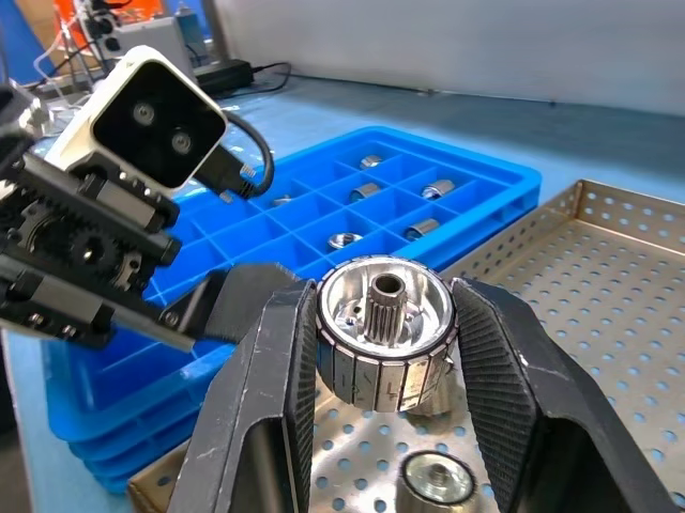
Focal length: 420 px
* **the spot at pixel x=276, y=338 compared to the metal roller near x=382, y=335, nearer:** spot at pixel x=276, y=338
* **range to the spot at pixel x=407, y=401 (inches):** 4
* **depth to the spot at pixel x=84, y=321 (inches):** 5
